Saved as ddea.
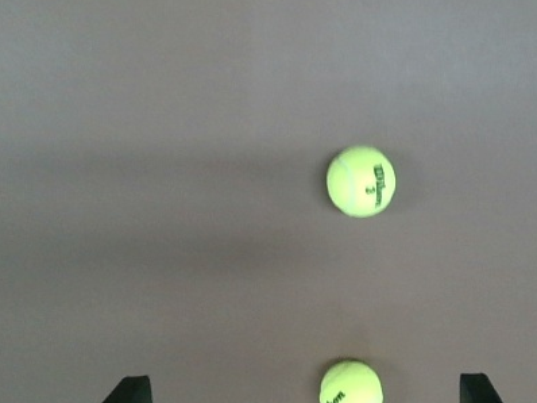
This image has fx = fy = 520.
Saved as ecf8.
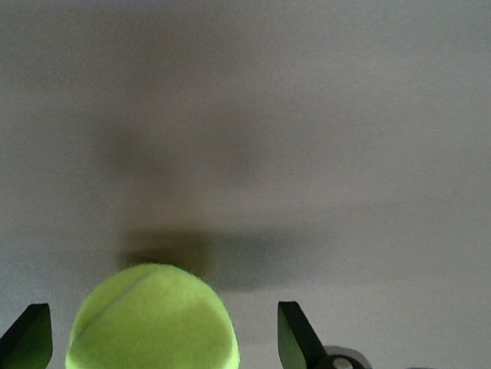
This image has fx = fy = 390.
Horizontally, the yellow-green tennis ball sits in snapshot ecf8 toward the left.
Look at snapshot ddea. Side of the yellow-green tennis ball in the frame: right.
